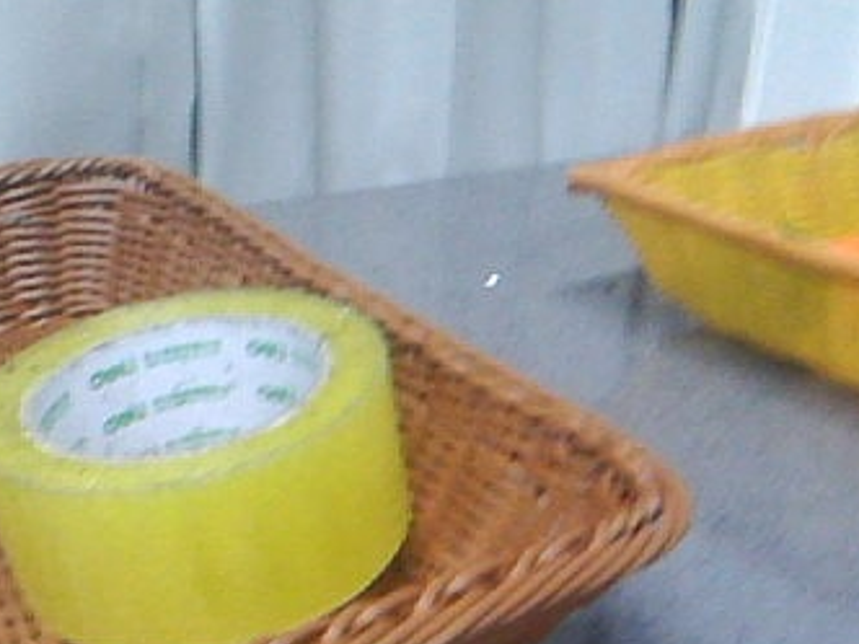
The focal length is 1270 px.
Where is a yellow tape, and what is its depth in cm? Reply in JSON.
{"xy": [187, 459], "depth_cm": 29.4}
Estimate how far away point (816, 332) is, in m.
0.48
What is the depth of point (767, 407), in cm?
48.5
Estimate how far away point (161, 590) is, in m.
0.30
